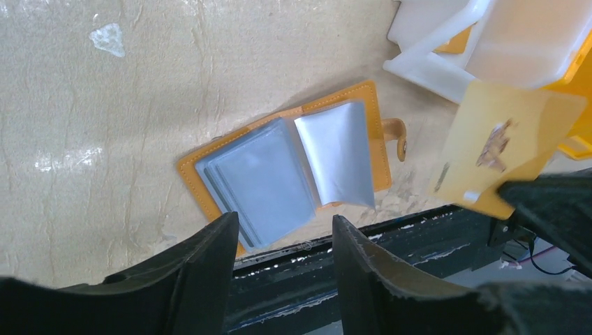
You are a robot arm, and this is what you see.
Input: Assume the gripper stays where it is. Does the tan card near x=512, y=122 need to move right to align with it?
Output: No.
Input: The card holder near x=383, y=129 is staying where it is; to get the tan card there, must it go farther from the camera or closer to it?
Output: farther
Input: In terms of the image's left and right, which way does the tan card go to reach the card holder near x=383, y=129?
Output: left
